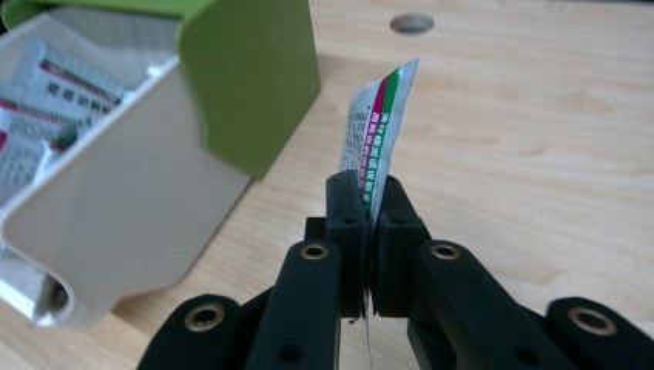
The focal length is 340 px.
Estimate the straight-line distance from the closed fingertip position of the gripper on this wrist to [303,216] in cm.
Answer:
12.6

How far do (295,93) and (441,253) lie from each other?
0.225 m

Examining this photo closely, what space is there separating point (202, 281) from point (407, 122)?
7.79 inches

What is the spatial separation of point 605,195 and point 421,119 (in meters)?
0.135

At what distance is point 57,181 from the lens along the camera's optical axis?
0.418 feet

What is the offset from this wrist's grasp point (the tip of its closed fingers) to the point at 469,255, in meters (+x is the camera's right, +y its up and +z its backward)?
(0.021, -0.008, 0.042)

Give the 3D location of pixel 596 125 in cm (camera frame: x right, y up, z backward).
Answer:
(20.6, 4.5, -25.4)

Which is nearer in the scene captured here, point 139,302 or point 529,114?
point 139,302

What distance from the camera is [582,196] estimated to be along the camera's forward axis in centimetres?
21.9

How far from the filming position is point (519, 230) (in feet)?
0.688

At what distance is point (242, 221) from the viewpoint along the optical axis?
239 mm

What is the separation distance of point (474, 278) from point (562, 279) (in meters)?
0.168

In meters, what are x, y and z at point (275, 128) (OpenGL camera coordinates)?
(-0.039, 0.043, -0.257)

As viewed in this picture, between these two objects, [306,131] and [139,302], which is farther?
[306,131]

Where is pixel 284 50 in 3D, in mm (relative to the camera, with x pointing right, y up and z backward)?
(-30, 98, -243)

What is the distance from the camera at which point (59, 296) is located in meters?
0.149

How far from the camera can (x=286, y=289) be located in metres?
0.061

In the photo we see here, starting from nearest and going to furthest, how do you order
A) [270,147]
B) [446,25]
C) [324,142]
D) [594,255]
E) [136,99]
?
[136,99], [594,255], [270,147], [324,142], [446,25]

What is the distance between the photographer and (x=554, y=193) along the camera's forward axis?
223 millimetres

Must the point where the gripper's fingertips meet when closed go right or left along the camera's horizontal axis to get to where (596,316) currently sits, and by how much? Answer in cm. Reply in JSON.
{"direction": "right", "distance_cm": 3.7}

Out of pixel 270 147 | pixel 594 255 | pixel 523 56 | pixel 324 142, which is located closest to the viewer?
pixel 594 255

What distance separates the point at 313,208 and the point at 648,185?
0.221 meters

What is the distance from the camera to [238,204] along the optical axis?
0.249 metres

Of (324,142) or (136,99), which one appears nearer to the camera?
(136,99)

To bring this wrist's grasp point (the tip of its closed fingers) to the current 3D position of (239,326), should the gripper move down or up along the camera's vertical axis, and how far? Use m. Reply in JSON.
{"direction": "down", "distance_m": 0.017}

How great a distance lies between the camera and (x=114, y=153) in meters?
0.145

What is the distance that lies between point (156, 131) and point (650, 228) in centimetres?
28.4
